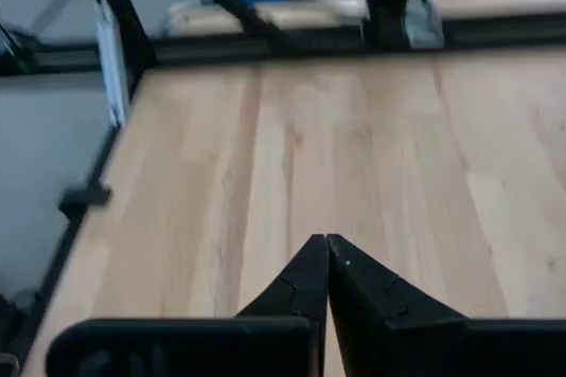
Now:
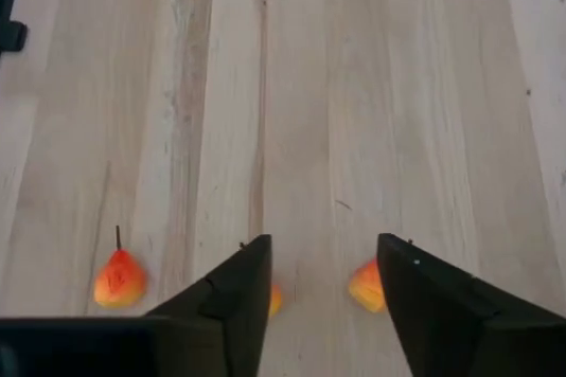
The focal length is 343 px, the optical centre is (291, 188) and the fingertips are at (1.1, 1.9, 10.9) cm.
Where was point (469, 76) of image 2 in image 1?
[444, 237]
